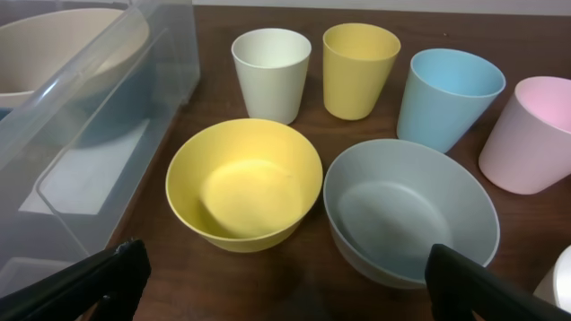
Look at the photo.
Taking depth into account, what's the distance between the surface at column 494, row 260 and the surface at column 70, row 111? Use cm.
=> 31.5 cm
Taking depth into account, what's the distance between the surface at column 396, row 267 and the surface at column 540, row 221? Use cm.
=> 14.0 cm
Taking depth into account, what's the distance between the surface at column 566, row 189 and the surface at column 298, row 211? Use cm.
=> 25.2 cm
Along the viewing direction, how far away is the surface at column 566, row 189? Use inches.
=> 10.7 in
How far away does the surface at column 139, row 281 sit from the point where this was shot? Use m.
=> 0.093 m
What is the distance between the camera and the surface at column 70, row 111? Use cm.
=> 16.9 cm
